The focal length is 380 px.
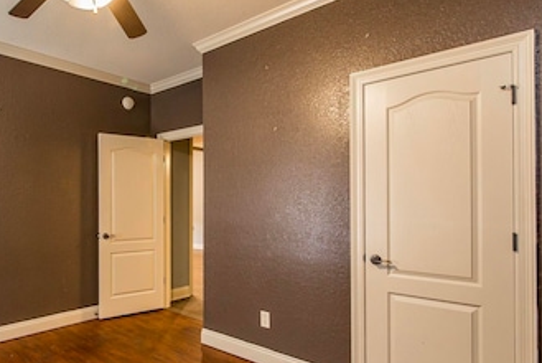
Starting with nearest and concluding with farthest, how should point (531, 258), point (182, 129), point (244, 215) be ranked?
point (531, 258), point (244, 215), point (182, 129)

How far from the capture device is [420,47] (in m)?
2.57

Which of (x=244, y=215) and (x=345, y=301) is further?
(x=244, y=215)

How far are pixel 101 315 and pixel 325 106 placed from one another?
9.88 feet

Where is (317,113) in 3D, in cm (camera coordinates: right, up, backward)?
(27, 47, -289)

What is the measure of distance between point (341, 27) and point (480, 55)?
2.79 ft

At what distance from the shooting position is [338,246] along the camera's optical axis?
9.00ft

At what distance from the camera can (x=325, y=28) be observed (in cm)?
290

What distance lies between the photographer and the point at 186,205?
4979mm

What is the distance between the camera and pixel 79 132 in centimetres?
373

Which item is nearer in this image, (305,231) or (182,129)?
(305,231)

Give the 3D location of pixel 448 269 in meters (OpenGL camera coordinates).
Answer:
(0.92, -0.50, -2.40)

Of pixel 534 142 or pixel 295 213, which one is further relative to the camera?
pixel 295 213

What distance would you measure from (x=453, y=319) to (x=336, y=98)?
1.49 meters

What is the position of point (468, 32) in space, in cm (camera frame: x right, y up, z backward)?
(99, 79, -245)

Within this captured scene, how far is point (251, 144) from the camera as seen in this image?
317 centimetres

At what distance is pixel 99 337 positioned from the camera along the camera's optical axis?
3.24 m

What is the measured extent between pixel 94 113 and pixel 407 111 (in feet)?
9.87

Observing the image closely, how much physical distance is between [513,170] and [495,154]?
0.37 feet

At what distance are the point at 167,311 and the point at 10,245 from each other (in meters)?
1.90

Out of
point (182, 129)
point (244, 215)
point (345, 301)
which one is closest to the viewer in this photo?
point (345, 301)

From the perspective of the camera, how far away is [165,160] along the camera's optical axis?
4.42 meters

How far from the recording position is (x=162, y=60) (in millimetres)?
3773
